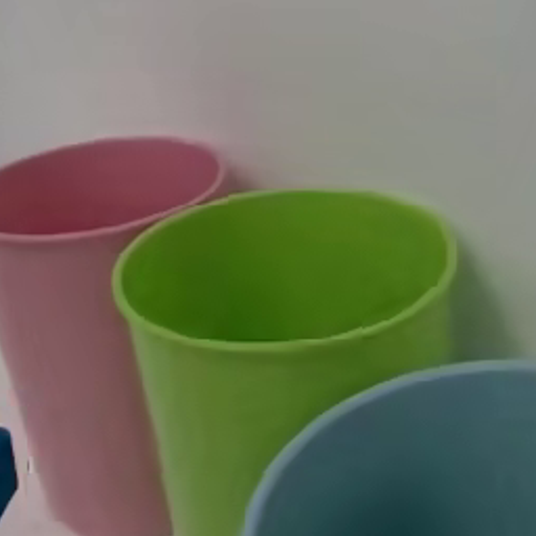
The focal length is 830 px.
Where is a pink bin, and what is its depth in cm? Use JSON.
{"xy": [45, 250], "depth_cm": 43.6}
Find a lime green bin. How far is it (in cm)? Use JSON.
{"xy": [344, 304], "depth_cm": 47.9}
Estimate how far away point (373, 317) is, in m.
0.470
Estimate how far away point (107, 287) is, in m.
0.447
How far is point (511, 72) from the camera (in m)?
0.365
